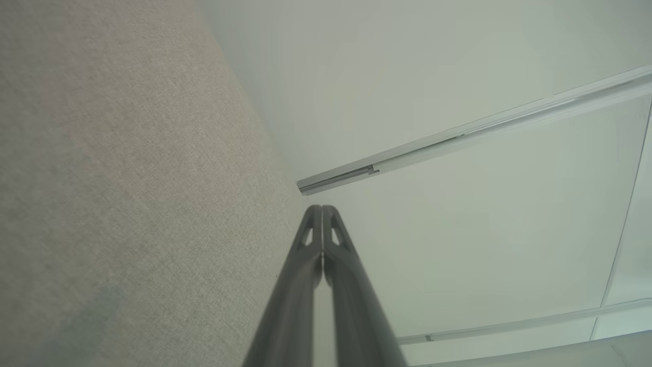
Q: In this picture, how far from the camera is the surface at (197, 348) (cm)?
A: 17.7 cm
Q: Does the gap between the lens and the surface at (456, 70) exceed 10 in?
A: Yes
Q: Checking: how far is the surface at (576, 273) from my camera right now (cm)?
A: 88.0 cm
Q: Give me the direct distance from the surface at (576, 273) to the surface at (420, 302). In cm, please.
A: 57.5 cm
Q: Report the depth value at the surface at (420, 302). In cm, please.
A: 105.3 cm
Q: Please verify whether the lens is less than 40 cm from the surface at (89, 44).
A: Yes
